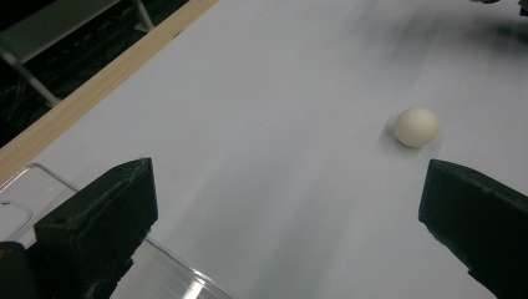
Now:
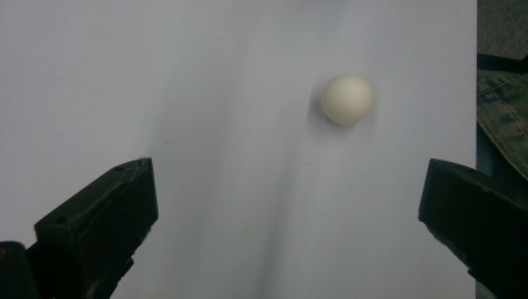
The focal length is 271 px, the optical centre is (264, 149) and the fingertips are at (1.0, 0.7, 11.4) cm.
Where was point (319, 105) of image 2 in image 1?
[392, 131]
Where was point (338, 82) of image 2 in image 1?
[408, 113]
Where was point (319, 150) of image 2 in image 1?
[386, 164]
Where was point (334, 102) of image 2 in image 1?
[403, 127]
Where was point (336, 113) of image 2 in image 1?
[405, 136]
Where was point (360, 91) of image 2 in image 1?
[426, 119]
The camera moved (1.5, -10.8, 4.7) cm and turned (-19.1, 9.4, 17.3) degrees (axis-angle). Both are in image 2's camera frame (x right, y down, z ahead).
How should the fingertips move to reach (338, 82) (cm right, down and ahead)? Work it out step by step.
In image 1: (408, 113)
Lens distortion: small
Without the rotation = (408, 113) rotated by (19.1, -9.4, -17.3) degrees = (338, -19)
Parallax in y = -19 - 82 = -101 px
Pixels from centre = -19 - 149 = -168 px
Depth = (focal length * move down - pixels from centre * move ahead) / parallax = (271 * (-10.8) - (-168) * 4.7) / (-101) = (-2926.8 - (-789.6)) / (-101) = -2137.2 / (-101) = 21.2 cm
Right of the camera = (x - centre x) * depth / focal length = (338 - 264) * 21.2 / 271 = 5.8 cm
Down from the camera = (y - centre y) * depth / focal length = (82 - 149) * 21.2 / 271 = -5.2 cm
Offset = (right, down, depth) - fingertips = (5.8, -5.2, 21.2) - (1.0, 0.7, 11.4) = (4.8, -5.9, 9.8) cm
Between the fingers? no
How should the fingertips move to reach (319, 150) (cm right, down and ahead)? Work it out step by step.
In image 1: (386, 164)
Lens distortion: small
Without the rotation = (386, 164) rotated by (19.1, -9.4, -17.3) degrees = (327, 43)
Parallax in y = 43 - 150 = -107 px
Pixels from centre = 43 - 149 = -106 px
Depth = (focal length * move down - pixels from centre * move ahead) / parallax = (271 * (-10.8) - (-106) * 4.7) / (-107) = (-2926.8 - (-498.2)) / (-107) = -2428.6 / (-107) = 22.7 cm
Right of the camera = (x - centre x) * depth / focal length = (319 - 264) * 22.7 / 271 = 4.6 cm
Down from the camera = (y - centre y) * depth / focal length = (150 - 149) * 22.7 / 271 = 0.1 cm
Offset = (right, down, depth) - fingertips = (4.6, 0.1, 22.7) - (1.0, 0.7, 11.4) = (3.6, -0.6, 11.3) cm
Between the fingers? no
